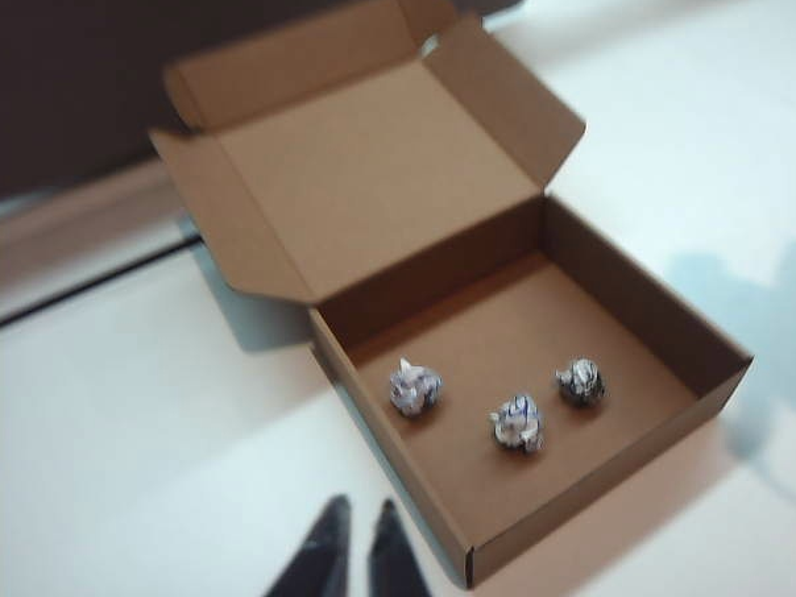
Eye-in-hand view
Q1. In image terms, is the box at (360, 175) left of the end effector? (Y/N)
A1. Y.

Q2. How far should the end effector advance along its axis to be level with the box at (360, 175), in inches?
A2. 14.8 in.

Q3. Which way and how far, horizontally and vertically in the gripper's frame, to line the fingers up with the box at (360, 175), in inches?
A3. 1.7 in left, 2.8 in down.

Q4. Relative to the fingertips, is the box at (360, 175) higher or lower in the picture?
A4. Higher.

